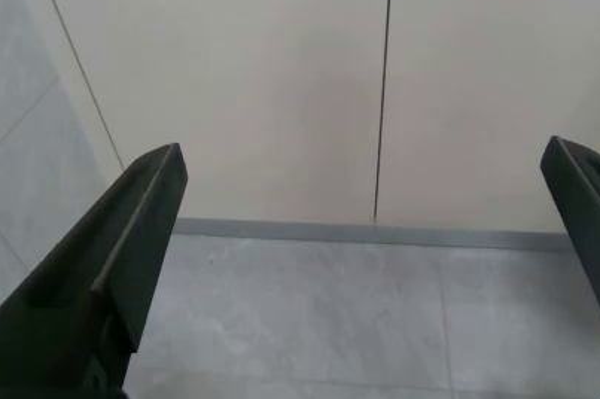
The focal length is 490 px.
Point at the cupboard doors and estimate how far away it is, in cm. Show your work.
Location: (228, 69)
Edge pixels: (81, 64), (381, 64)
Apparent size = 381 - 81 = 300 px
Actual size ~ 37.8 cm
Distance = focal length * actual size / apparent size = 490 * 37.8 / 300 = 61.7 cm
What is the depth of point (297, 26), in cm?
55.9
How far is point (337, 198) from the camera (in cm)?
76.5
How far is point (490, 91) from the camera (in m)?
0.606
